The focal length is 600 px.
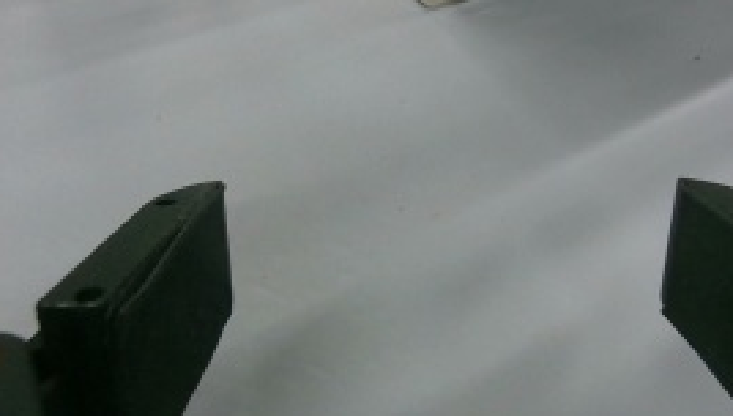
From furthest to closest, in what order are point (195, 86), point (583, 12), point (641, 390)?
point (583, 12) > point (195, 86) > point (641, 390)

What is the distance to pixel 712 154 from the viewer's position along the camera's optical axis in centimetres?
15.1

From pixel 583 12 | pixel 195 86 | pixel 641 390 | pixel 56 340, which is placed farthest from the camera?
pixel 583 12

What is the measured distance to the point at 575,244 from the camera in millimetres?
135

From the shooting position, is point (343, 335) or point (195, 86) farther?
point (195, 86)

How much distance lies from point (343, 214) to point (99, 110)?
71 mm

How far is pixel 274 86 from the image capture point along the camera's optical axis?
0.162 meters

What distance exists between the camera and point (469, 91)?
0.531 feet

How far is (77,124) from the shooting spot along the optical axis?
0.153 meters

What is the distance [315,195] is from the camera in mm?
141

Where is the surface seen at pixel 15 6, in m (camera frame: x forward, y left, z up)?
(0.179, 0.105, 0.060)

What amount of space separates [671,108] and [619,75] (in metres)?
0.017

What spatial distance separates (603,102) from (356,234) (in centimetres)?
8.1

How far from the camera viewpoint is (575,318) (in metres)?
0.124

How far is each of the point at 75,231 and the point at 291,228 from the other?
1.85 inches

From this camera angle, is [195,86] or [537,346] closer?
[537,346]

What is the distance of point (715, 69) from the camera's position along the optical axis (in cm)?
16.9

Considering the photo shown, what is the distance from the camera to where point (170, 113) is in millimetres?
155

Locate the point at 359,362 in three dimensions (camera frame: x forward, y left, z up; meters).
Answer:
(0.119, 0.001, -0.030)

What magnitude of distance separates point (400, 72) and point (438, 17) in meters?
0.029

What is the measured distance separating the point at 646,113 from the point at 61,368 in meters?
0.150

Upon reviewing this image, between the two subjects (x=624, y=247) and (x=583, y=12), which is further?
(x=583, y=12)

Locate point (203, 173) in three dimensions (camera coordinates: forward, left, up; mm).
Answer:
(144, 39, 8)
